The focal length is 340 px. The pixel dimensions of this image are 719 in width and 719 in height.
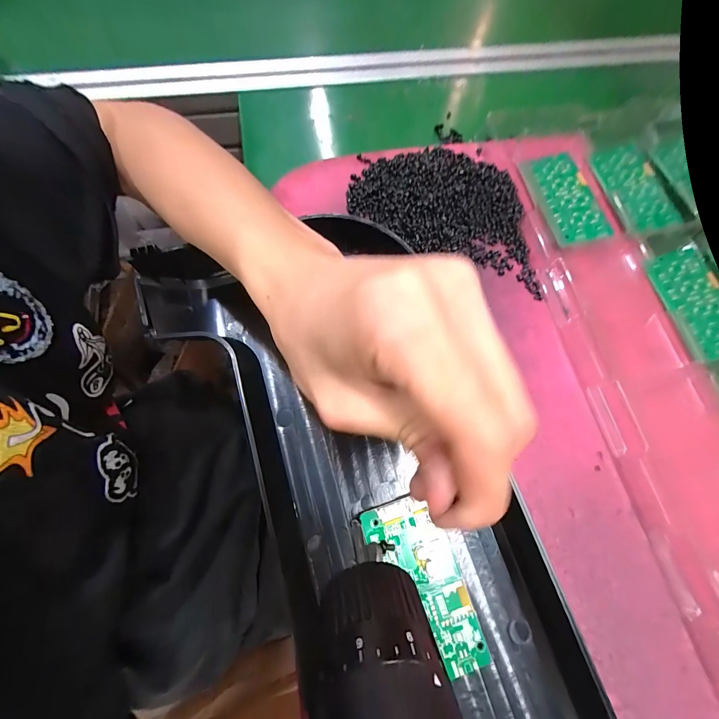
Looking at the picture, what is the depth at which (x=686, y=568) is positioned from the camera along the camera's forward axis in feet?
0.715

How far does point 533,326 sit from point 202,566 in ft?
1.259

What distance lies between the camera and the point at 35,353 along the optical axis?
0.233 m

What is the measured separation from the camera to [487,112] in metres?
0.320

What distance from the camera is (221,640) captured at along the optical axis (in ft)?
1.110

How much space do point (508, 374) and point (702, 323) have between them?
28.3cm

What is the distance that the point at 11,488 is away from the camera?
21.2 centimetres

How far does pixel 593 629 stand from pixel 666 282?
0.265 m

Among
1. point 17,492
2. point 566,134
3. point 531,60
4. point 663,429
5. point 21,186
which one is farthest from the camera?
point 531,60

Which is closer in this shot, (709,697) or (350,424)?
(350,424)

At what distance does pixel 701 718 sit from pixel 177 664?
39.8cm

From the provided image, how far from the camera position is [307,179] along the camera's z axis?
29.6 centimetres

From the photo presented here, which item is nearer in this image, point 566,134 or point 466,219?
point 466,219

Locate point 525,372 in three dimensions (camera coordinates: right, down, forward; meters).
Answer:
(0.123, 0.010, 0.253)

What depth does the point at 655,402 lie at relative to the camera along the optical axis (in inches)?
9.97

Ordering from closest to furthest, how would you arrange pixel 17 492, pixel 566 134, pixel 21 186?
pixel 21 186 → pixel 17 492 → pixel 566 134

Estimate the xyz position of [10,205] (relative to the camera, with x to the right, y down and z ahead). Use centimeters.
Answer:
(-19.5, -8.6, 19.0)

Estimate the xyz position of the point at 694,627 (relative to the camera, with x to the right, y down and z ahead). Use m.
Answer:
(0.205, 0.164, 0.209)

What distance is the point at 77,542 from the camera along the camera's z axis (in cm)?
24.8

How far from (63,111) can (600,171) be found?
412 mm

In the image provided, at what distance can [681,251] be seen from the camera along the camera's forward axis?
289mm

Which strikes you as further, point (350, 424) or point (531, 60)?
point (531, 60)

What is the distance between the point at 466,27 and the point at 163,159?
74.8 centimetres
